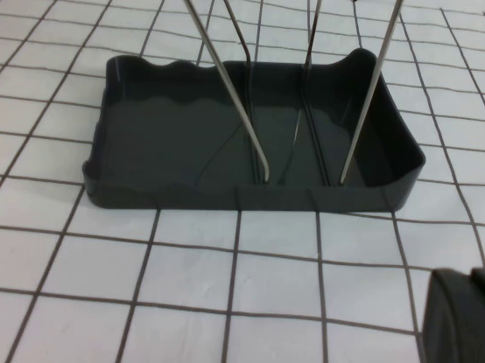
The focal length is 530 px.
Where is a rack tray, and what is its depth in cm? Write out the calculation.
Position in the image: (179, 144)
Edge pixels: (94, 137), (408, 129)
Size in pixels = sqrt((408 - 94)**2 + (137 - 129)**2) = 314 px
Actual size ~ 21.2 cm
Depth = focal length * actual size / size in pixels = 530 * 21.2 / 314 = 35.8 cm
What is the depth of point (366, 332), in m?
0.286
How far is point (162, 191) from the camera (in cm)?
31.5
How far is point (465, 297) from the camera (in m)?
0.099
